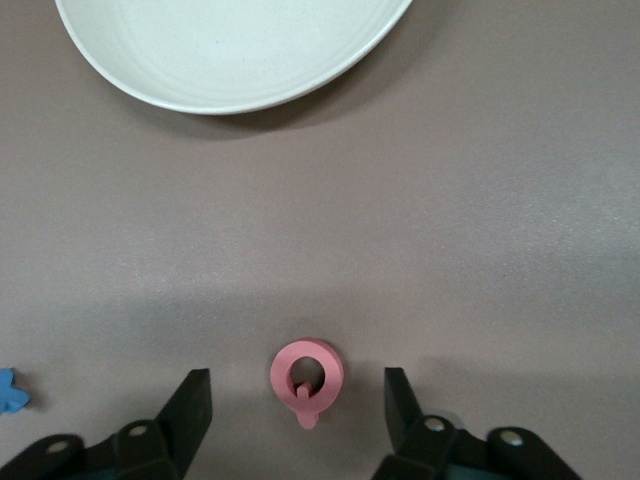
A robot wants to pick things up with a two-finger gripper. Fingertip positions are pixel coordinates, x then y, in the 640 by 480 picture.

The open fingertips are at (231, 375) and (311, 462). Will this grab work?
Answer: No

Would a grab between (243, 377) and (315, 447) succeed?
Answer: No

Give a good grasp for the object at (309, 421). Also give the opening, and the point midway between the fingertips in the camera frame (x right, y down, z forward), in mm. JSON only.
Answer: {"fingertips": [[266, 334], [352, 418]], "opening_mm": 55, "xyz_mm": [-7, 63, 181]}

